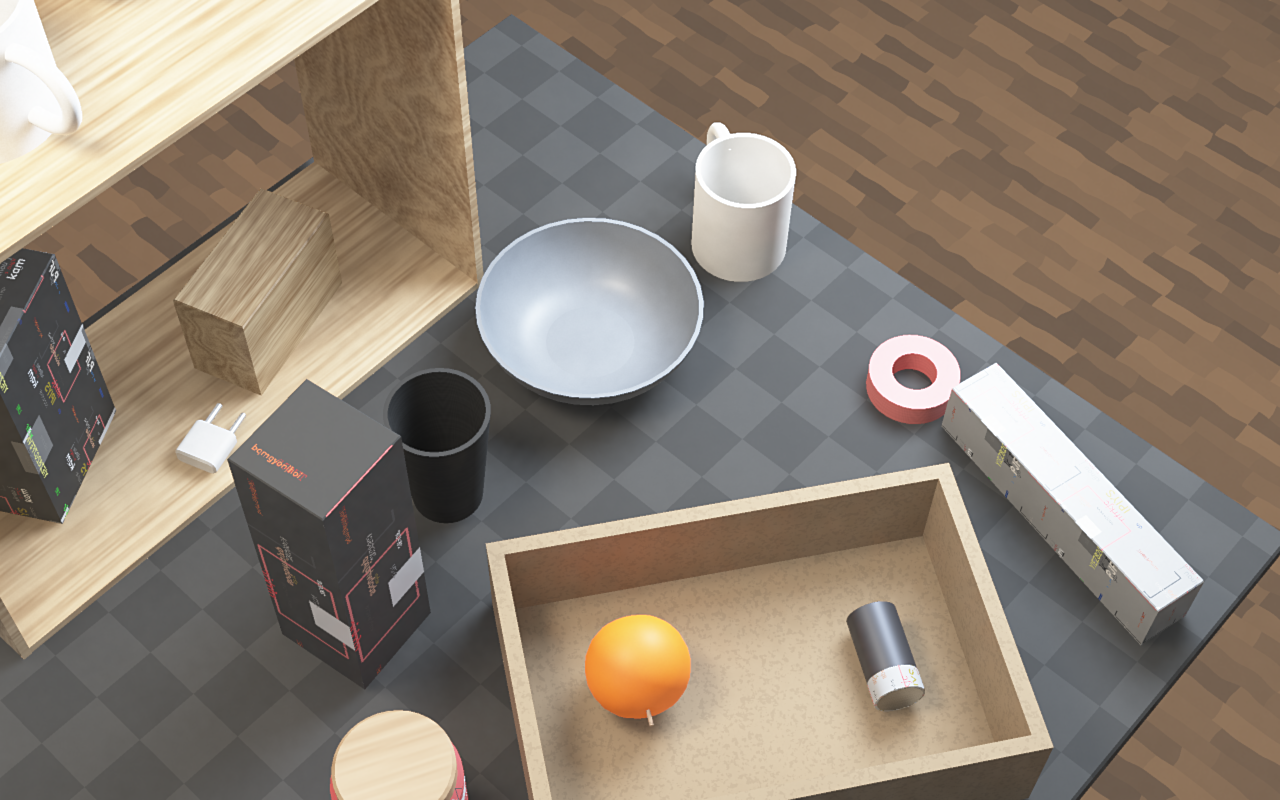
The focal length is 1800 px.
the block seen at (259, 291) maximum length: 138 mm.
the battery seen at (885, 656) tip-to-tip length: 67 mm.
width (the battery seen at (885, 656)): 32 mm.
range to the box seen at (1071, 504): 1171 mm.
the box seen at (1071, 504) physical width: 57 mm.
